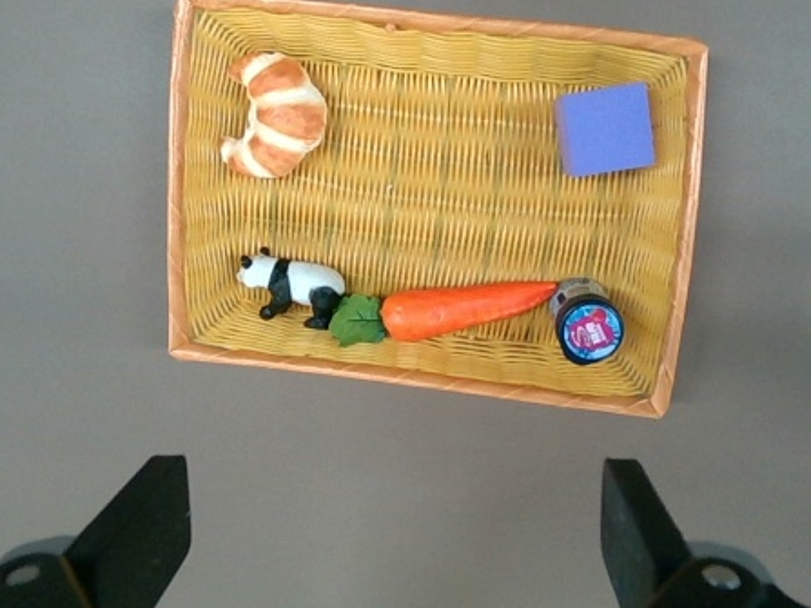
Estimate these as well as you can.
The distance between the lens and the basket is fifty-eight centimetres.
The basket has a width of twenty-eight centimetres.
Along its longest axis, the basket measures forty centimetres.
